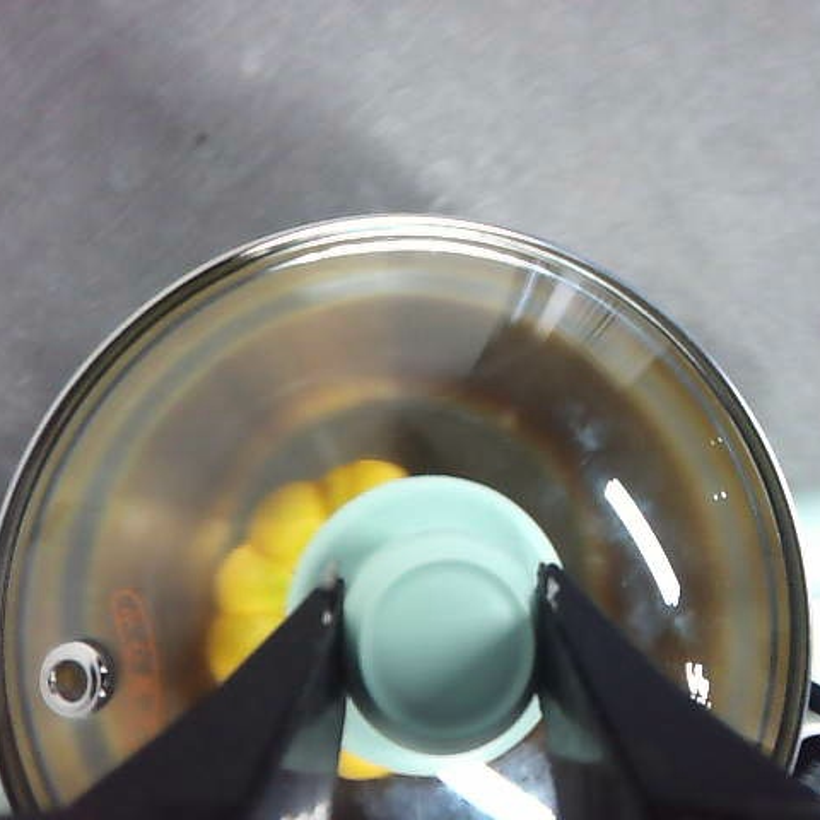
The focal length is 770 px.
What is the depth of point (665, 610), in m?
0.160
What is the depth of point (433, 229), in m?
0.163
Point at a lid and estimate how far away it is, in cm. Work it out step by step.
Position in the image: (347, 357)
Opposite edges: (2, 516), (790, 516)
Size in pixels = 790 - 2 = 788 px
Physical size ≈ 15.5 cm
Distance = focal length * physical size / size in pixels = 770 * 15.5 / 788 = 15.1 cm
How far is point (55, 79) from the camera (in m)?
0.319
